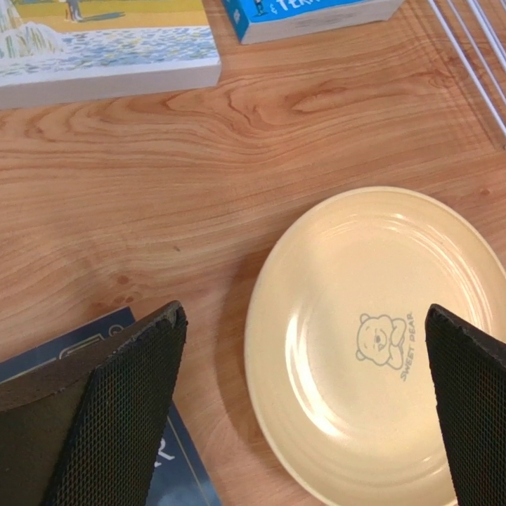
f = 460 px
Input: If someone blew on the tan plate at pixel column 379, row 255 from the side facing the middle of the photo, which way would it drift in the image, right or left?
Output: right
Input: After giving the photo a quarter turn to the left, is the gripper above or below the blue book at pixel column 179, row 485?
Output: above
